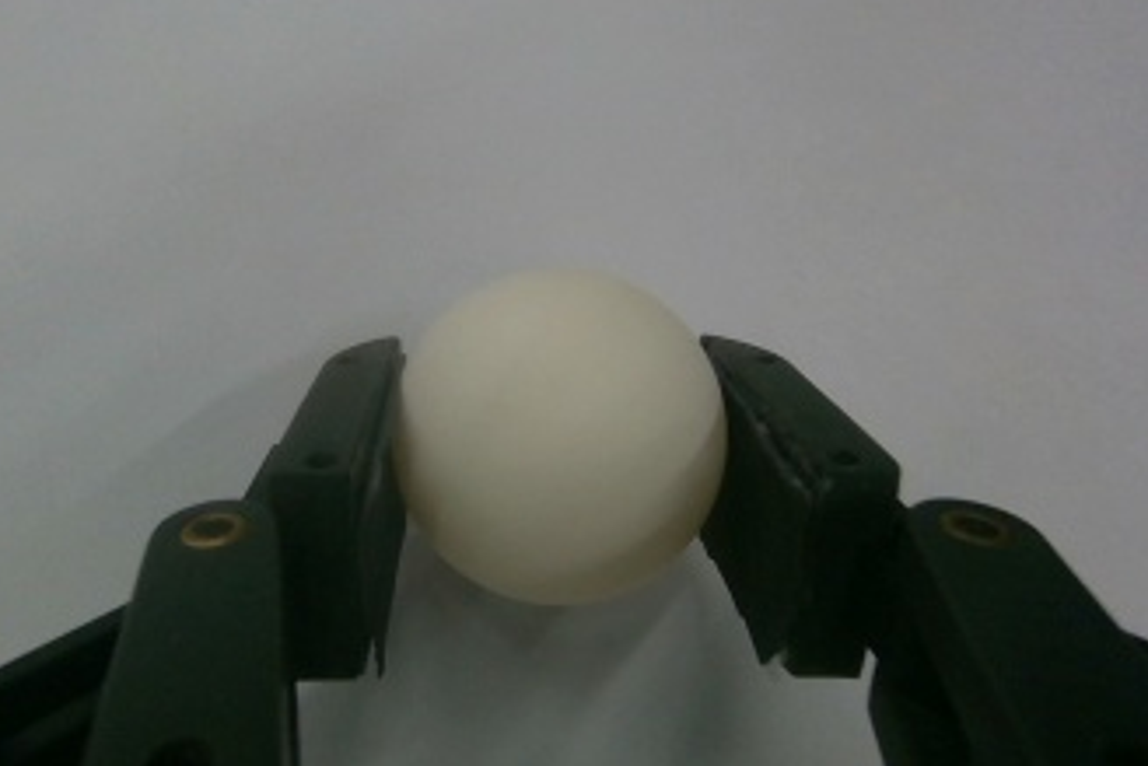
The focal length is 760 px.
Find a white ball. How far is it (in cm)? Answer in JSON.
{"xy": [561, 442], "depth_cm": 7.0}
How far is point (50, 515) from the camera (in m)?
0.106
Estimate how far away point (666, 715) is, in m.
0.102
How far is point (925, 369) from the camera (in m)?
0.137
